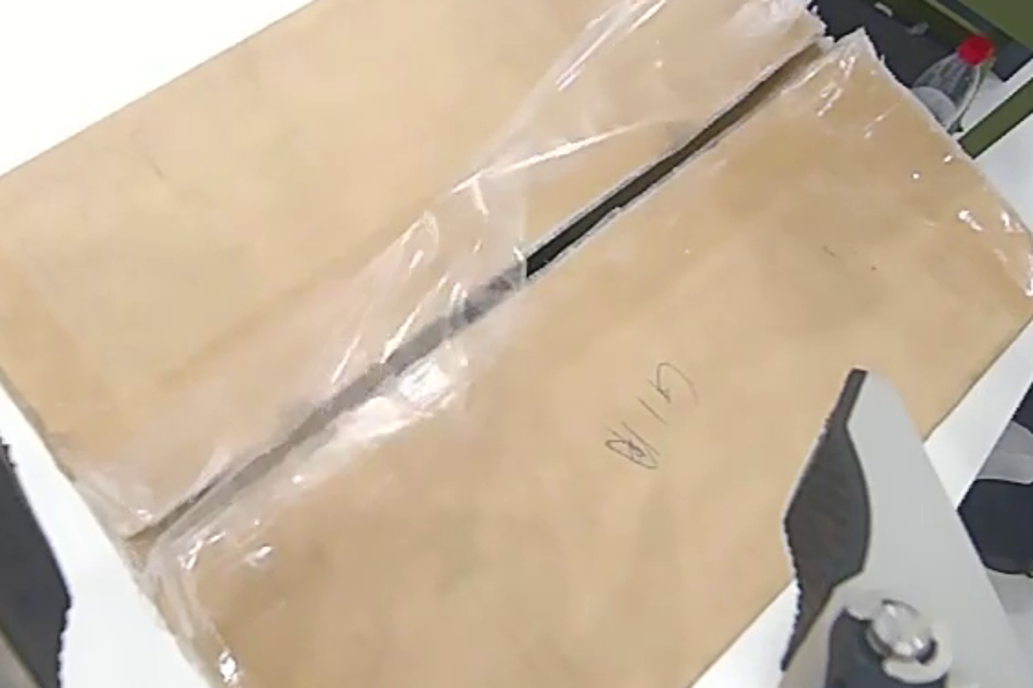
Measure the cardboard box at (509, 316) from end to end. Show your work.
Actual span ~ 24.1 cm
Edges: (282, 22), (746, 623)
Span in pixels = sqrt((746 - 282)**2 + (623 - 22)**2) = 759 px
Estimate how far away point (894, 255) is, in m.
0.299
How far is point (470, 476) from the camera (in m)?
0.249
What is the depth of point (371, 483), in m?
0.244
